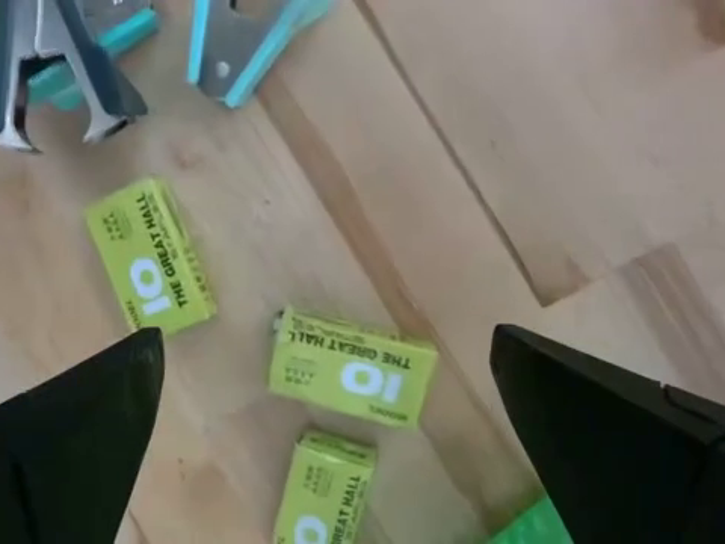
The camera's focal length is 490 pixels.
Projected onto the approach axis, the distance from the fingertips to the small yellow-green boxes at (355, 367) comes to 4.5 centimeters.
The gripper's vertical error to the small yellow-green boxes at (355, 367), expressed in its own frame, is 3.1 centimeters down.
